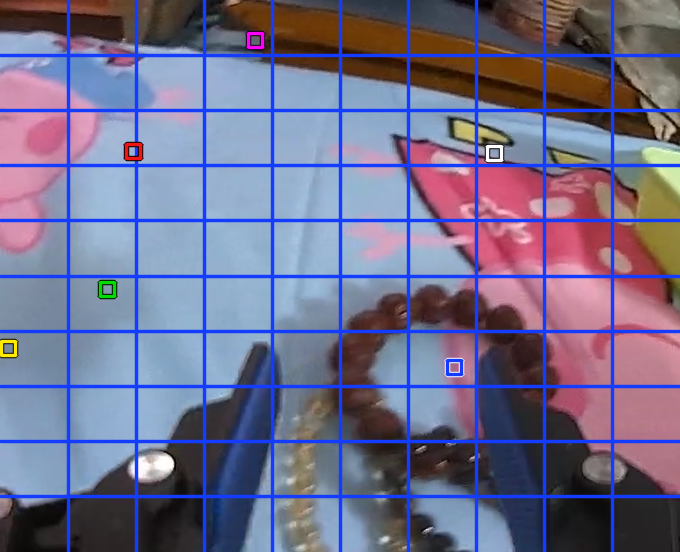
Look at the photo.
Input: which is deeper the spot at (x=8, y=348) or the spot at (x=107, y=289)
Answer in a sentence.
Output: Of the spot at (x=8, y=348) and the spot at (x=107, y=289), the more remote from the camera is the spot at (x=107, y=289).
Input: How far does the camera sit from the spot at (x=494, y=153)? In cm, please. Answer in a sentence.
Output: The camera is separated from the spot at (x=494, y=153) by 38.0 cm.
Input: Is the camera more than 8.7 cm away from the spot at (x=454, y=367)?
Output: yes
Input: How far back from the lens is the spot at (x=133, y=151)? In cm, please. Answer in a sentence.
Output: Judging by eye, the spot at (x=133, y=151) is 27.3 cm from the camera.
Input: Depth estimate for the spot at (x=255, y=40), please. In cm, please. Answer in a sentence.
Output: Relative to the camera, the spot at (x=255, y=40) sits at a depth of 44.1 cm.
